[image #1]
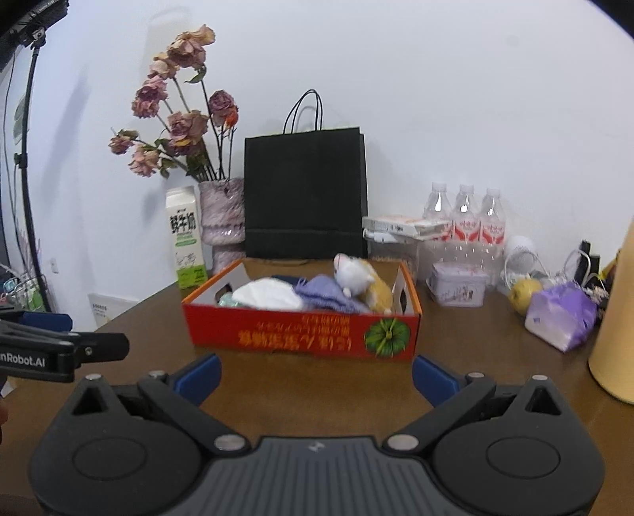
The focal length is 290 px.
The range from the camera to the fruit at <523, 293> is 44 centimetres.
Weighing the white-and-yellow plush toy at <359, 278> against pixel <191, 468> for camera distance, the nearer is pixel <191, 468>.
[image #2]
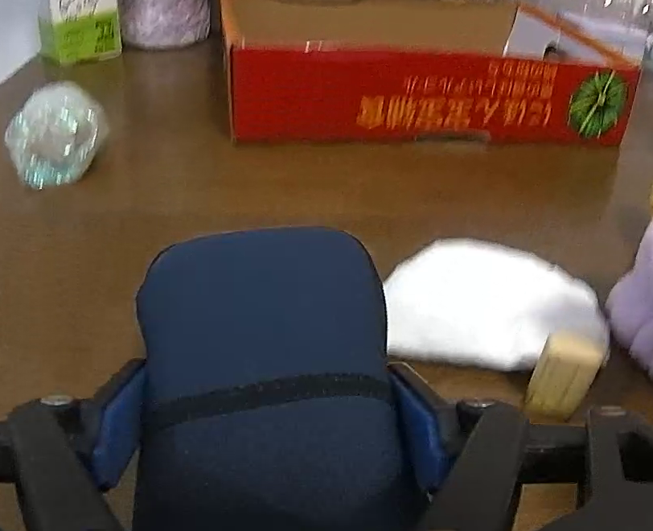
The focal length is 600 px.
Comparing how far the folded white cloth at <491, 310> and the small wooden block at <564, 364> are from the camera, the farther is the folded white cloth.
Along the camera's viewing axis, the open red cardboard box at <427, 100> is 41 centimetres out.
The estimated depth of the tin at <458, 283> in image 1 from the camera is 51 centimetres.
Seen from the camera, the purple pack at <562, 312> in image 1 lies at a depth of 34 centimetres.
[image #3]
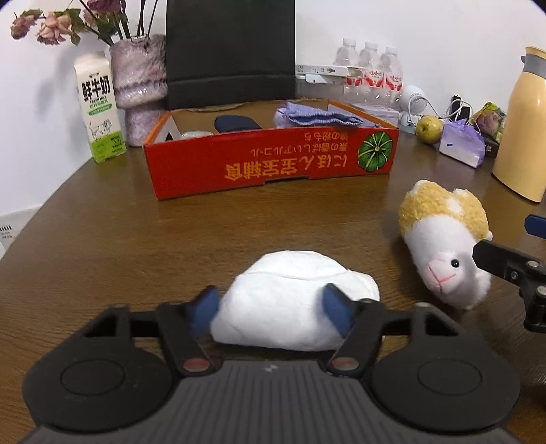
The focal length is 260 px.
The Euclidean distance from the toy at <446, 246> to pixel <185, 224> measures 23 centimetres.
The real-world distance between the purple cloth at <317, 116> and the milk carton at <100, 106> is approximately 41 centimetres.
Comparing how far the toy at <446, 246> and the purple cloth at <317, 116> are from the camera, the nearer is the toy.
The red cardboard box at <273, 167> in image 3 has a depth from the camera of 29 centimetres.
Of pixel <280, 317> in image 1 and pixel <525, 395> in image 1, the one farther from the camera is pixel <280, 317> in image 1.
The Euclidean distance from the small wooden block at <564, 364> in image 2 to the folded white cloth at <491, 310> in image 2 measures 5 centimetres.
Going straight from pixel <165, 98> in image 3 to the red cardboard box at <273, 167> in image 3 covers 34 centimetres.
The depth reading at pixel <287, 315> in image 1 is 37 centimetres.
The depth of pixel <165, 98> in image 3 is 45 centimetres.
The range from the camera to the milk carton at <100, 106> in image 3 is 37 centimetres.
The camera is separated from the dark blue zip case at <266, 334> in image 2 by 14 centimetres.
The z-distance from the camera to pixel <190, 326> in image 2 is 14 centimetres.
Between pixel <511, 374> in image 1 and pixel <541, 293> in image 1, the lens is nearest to pixel <511, 374> in image 1.
